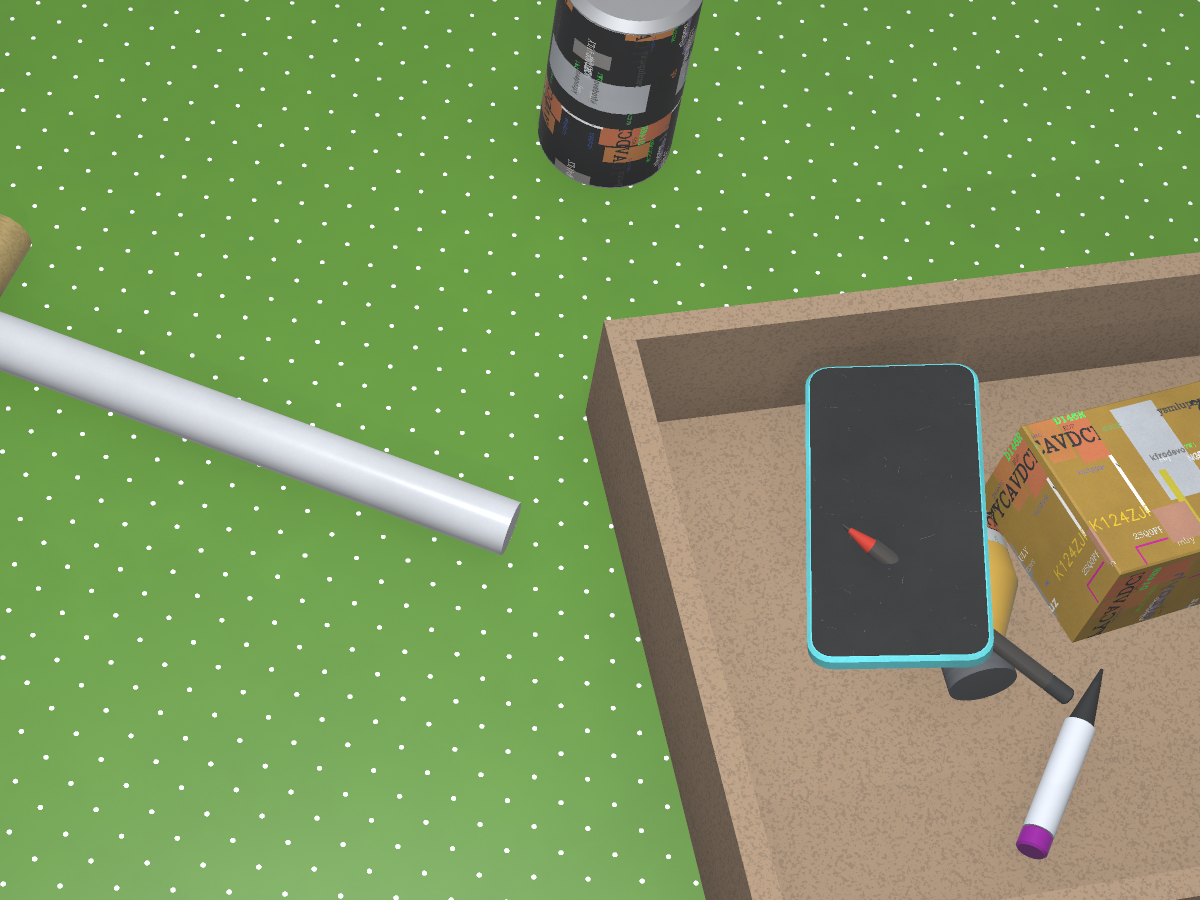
is the marker at [1060, 776] more distant from the lens than the spot at [835, 107]

No

What's the camera depth reading for the spot at [1065, 279]? In centimetres, please. Leave out the unit.

118.7

What's the depth to the phone at [906, 499]? In centimetres, please. Leave out the unit.

111.7

depth from camera for the spot at [354, 456]
In centimetres, please. Leave out the unit.

115.4

Give the depth of the spot at [1050, 562] relative to the camera. In centimetres, please. Leave out the unit.

110.8

Tell me how far into the scene the spot at [55, 781] sits, measured from the camera. In centimetres, please. Leave out the unit.

108.6

160 centimetres — is the spot at [817, 568] closer than that to the camera?

Yes

